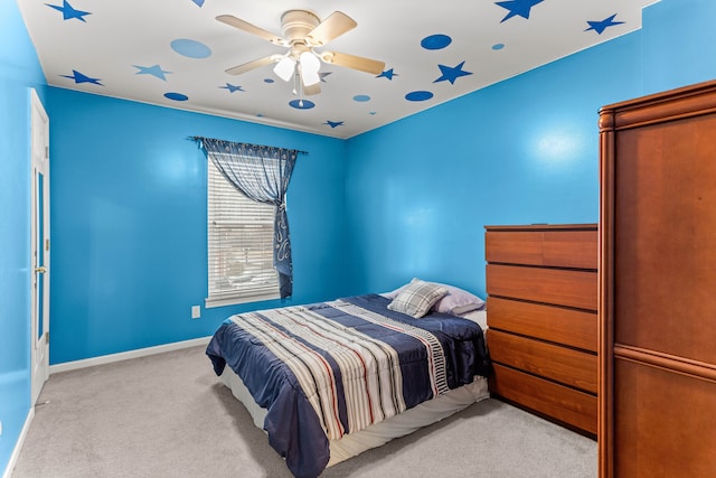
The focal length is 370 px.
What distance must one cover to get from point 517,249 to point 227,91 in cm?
288

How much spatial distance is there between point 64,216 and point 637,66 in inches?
184

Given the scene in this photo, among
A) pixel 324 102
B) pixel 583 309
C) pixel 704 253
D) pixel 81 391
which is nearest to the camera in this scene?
pixel 704 253

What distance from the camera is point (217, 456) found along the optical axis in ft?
6.91

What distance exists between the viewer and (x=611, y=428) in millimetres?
1000

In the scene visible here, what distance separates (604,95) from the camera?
261 cm

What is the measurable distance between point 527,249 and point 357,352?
1.31 metres

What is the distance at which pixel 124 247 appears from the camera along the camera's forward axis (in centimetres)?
365

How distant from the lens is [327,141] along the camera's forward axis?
16.4ft

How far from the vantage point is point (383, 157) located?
4570 millimetres

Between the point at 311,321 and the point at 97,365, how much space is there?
2206 mm

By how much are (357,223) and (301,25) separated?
2.95 metres

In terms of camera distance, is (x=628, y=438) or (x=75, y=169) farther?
(x=75, y=169)

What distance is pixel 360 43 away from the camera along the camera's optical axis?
2.60 m

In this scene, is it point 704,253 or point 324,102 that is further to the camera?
point 324,102

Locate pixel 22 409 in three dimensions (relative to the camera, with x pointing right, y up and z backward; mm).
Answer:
(-2028, -1029, -2258)

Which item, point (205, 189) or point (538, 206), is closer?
point (538, 206)

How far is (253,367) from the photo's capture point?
2.29 metres

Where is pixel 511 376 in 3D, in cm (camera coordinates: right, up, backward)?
(108, -97, -262)

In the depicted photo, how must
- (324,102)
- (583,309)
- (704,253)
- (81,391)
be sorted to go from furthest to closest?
(324,102)
(81,391)
(583,309)
(704,253)

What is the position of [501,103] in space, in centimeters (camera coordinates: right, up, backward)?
(127, 119, -329)

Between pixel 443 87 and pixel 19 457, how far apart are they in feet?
13.1

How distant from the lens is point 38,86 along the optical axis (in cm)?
282
